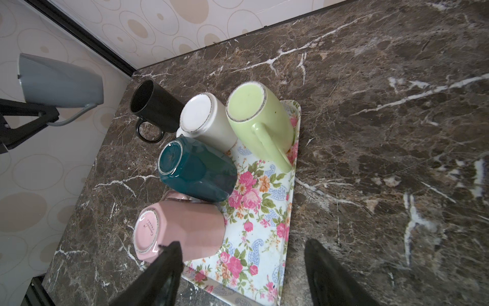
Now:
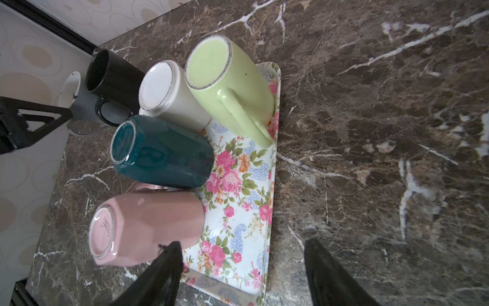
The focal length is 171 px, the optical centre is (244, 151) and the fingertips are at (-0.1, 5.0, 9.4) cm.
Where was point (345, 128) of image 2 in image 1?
[356, 161]
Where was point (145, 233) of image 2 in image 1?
[180, 236]
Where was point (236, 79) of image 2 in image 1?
[268, 116]
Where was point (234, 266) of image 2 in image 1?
[251, 278]
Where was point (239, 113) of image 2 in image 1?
[268, 142]
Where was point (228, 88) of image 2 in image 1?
[261, 123]
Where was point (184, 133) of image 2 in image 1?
[215, 153]
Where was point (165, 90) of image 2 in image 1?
[204, 117]
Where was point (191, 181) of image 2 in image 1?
[214, 195]
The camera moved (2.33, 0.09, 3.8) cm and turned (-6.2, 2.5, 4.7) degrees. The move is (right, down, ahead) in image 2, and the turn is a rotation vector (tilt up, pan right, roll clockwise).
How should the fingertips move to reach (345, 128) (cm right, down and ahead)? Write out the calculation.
Same point in image 1: (356, 161)
Lens distortion: small
Without the rotation = (356, 161) rotated by (6.2, -2.5, -4.7) degrees = (346, 134)
Shift in y = 134 - 128 = 6 px, too small to triangulate
Depth: about 19.9 cm
Right of the camera = (x - centre x) * depth / focal length = (345 - 244) * 19.9 / 171 = 11.8 cm
Down from the camera = (y - centre y) * depth / focal length = (128 - 151) * 19.9 / 171 = -2.7 cm
From the fingertips = (right, down, depth) - fingertips = (11.8, -2.7, 19.9) - (-0.1, 5.0, 9.4) = (11.9, -7.7, 10.5) cm
Between the fingers? no
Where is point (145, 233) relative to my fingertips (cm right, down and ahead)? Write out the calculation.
Same point in image 1: (180, 236)
Lens distortion: small
Without the rotation = (180, 236) rotated by (6.2, -2.5, -4.7) degrees = (181, 220)
Shift in x = 181 - 145 = 36 px
Pixels from centre = 181 - 244 = -63 px
Depth = (focal length * move right - pixels from centre * move ahead) / shift = (171 * 2.33 - (-63) * 3.8) / 36 = (398.43 - (-239.4)) / 36 = 637.83 / 36 = 17.7 cm
Right of the camera: about -10.3 cm
Down from the camera: about 7.9 cm
From the fingertips = (right, down, depth) - fingertips = (-10.3, 7.9, 17.7) - (-0.1, 5.0, 9.4) = (-10.2, 2.9, 8.3) cm
Between the fingers? no
